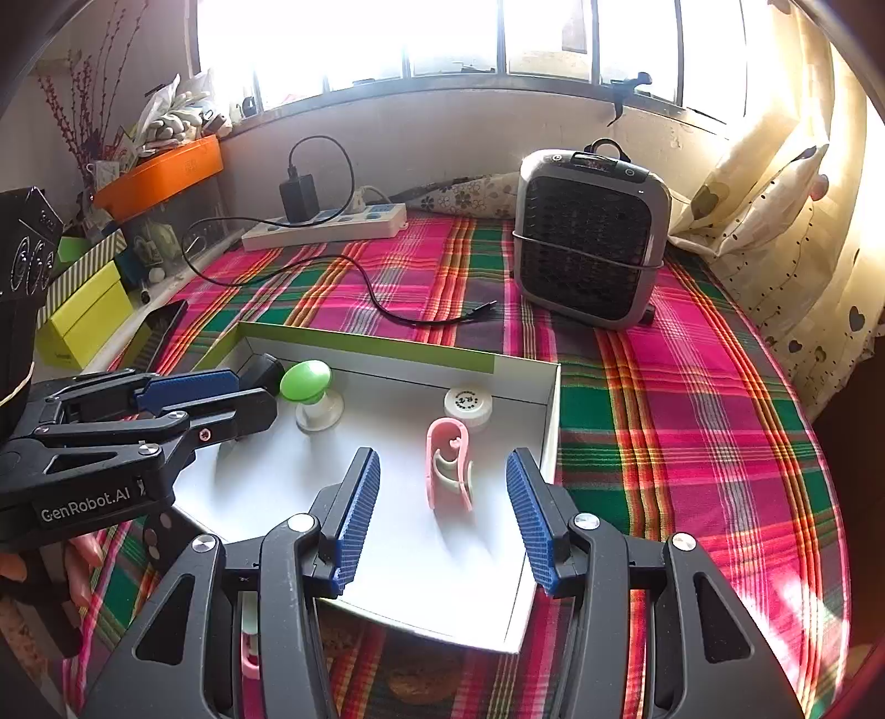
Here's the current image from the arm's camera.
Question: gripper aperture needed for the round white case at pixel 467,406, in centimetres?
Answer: Around 2.8cm, I'd say.

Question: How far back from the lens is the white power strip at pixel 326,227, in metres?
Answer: It's 0.411m away.

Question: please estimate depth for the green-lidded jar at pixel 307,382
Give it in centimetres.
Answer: Its depth is about 18.8cm.

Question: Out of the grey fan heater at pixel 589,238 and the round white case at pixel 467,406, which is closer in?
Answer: The round white case is nearer the lens.

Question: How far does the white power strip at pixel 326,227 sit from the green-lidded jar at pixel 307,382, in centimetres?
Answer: Estimated: 30.8cm.

